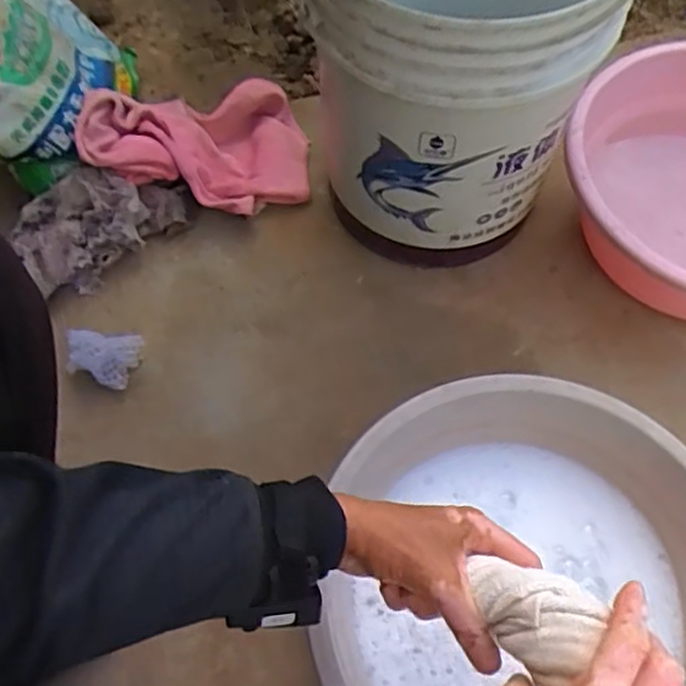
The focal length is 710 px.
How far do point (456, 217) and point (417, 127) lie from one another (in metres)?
0.155

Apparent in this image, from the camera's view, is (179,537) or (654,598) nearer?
(179,537)

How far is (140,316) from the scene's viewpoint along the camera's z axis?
0.874m

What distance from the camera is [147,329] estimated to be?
862 millimetres

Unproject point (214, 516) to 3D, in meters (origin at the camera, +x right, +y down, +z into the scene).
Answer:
(-0.082, 0.111, 0.454)

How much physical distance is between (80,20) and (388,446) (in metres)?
0.764

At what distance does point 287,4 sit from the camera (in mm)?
1190

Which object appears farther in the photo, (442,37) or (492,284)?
(492,284)

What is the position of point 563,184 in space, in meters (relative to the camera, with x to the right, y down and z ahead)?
(0.289, -0.209, 0.936)

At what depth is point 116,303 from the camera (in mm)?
877

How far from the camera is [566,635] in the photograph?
0.444 m

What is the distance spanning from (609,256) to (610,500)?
302mm

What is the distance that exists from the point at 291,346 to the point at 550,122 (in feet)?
1.230

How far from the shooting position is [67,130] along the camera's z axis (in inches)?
35.74

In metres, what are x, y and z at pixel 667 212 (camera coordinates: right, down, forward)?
(0.407, -0.164, 0.895)

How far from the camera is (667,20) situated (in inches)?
44.86

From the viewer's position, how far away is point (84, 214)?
883 mm

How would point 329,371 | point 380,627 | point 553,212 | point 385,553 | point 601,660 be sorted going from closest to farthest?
1. point 601,660
2. point 385,553
3. point 380,627
4. point 329,371
5. point 553,212

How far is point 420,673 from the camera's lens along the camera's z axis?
631mm

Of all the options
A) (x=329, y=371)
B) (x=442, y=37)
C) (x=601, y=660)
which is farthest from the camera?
(x=329, y=371)

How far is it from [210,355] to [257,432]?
0.121m

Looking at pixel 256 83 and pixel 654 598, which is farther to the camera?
pixel 256 83

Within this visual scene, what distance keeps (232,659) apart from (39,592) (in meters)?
0.355
